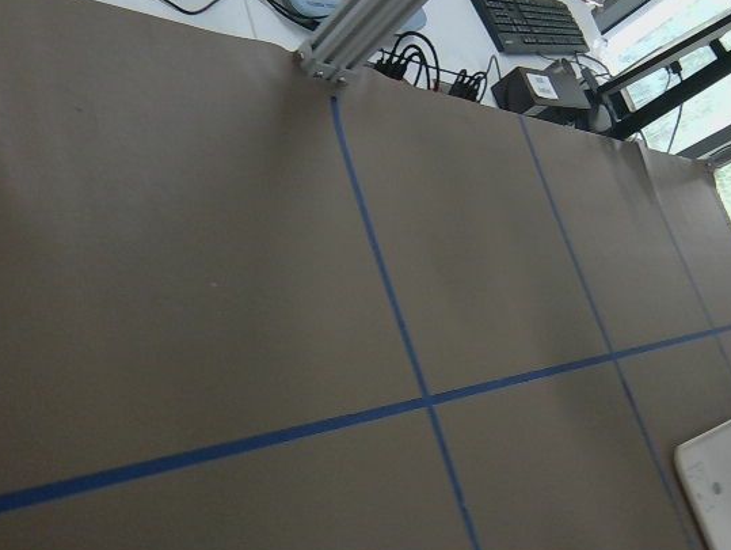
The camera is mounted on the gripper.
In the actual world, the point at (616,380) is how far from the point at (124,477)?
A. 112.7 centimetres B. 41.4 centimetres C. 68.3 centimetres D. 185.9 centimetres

C. 68.3 centimetres

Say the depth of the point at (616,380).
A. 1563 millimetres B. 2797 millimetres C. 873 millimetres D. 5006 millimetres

C. 873 millimetres

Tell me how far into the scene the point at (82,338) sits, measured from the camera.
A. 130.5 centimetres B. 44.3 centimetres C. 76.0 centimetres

B. 44.3 centimetres

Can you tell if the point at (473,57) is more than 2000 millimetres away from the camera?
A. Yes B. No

B. No

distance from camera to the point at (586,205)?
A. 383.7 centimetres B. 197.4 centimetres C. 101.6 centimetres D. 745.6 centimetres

C. 101.6 centimetres

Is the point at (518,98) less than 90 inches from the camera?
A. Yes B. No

A. Yes

